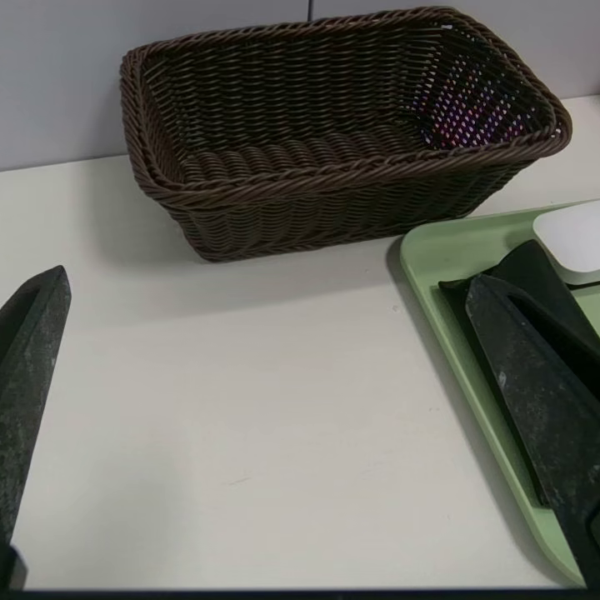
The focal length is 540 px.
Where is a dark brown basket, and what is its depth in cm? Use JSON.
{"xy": [328, 132], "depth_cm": 50.8}
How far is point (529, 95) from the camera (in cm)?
38.1
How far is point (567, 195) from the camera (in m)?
0.457
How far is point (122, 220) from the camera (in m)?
0.464
